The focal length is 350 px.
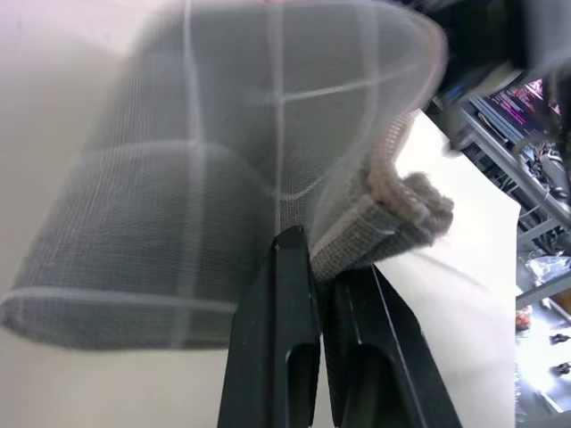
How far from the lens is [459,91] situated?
0.171 metres

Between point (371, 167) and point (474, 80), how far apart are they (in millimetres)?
144

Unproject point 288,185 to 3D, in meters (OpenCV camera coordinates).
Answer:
(0.001, -0.009, 0.110)

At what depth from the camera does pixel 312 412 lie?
67 mm

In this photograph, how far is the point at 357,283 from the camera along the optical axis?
65mm

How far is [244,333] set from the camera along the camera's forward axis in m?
0.061

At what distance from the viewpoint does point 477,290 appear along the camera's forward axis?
321mm

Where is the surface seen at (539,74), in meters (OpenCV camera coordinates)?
(0.113, -0.063, 0.154)

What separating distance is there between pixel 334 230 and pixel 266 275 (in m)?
0.016

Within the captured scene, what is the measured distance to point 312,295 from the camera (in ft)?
0.206

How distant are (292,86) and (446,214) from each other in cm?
8.7

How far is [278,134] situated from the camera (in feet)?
0.404

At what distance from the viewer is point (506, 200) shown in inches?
21.65

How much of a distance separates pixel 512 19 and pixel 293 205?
0.433 ft

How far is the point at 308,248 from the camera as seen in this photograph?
0.231ft

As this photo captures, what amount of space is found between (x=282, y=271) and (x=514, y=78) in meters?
0.160

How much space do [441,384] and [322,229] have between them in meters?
0.032

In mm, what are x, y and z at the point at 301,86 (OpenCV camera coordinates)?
(6, -48, 130)
